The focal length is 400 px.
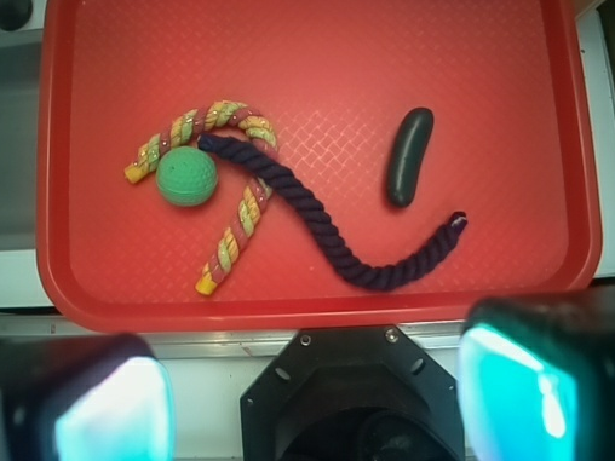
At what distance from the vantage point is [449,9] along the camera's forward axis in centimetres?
29.6

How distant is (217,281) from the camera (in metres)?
0.28

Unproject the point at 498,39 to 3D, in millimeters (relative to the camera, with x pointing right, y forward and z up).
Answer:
(148, 295, 149)

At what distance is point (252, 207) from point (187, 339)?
0.10m

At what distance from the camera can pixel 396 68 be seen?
0.29m

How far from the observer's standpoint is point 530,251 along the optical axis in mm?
286

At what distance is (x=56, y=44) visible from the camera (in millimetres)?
288

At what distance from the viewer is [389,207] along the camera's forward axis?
0.946ft

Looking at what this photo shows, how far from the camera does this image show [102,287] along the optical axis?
0.941ft

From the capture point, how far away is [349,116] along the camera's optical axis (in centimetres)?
29.2

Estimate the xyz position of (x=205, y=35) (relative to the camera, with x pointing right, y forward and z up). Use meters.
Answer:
(-0.078, 0.296, 0.148)

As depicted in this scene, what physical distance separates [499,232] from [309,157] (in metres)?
0.15

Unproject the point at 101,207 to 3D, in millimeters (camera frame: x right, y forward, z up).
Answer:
(-151, 290, 17)

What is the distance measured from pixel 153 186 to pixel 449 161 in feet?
0.72

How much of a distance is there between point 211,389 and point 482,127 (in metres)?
0.28

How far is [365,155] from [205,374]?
0.19m

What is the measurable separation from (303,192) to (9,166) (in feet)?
0.75

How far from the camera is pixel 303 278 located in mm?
286
